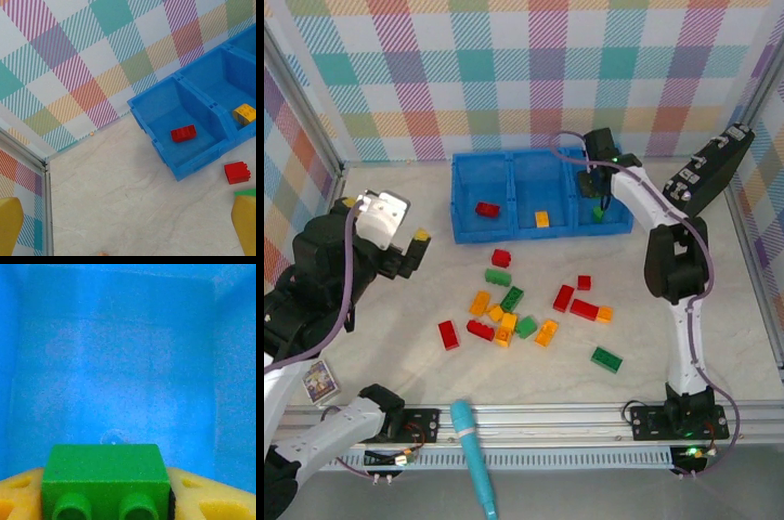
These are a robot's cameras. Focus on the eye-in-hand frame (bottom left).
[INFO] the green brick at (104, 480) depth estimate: 7.2 cm.
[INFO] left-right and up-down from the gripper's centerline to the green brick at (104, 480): Left by 0.0 cm, up by 1.7 cm.
